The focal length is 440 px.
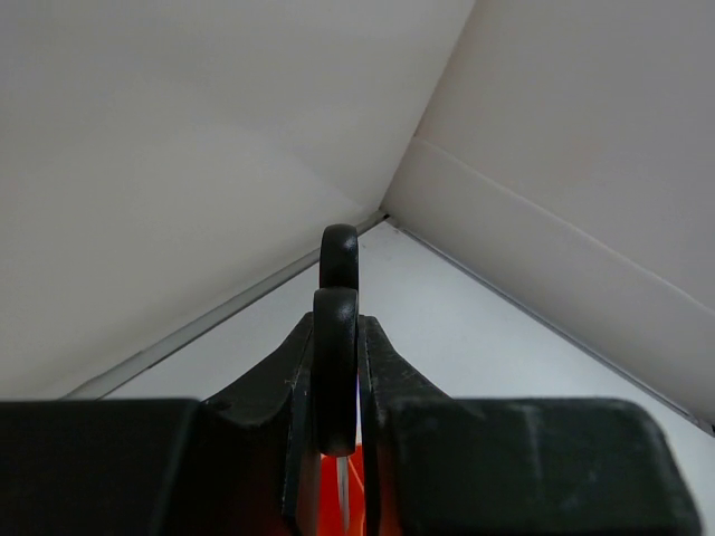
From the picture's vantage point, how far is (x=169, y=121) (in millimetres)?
288

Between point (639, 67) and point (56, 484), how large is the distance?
2.475ft

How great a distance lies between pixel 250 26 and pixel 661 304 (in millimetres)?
717

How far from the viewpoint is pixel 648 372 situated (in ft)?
2.432

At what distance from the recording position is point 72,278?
299 millimetres

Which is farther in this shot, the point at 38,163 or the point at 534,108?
the point at 534,108

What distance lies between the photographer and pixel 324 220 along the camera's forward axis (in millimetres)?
628

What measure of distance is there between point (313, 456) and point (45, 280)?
0.268 meters

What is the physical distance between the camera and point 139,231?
32.7 cm

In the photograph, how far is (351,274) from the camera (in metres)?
0.117

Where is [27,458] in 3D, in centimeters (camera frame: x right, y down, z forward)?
(-2.4, 1.3, 3.2)

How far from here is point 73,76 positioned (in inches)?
8.65

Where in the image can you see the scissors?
(329,491)

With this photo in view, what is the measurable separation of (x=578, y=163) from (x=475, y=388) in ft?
1.280

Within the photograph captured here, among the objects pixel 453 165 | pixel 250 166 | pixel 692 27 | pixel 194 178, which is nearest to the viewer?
pixel 194 178

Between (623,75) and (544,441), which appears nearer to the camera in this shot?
(544,441)

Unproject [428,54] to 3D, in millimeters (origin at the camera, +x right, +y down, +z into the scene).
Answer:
(91, -296, 582)

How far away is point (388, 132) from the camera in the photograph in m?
0.632
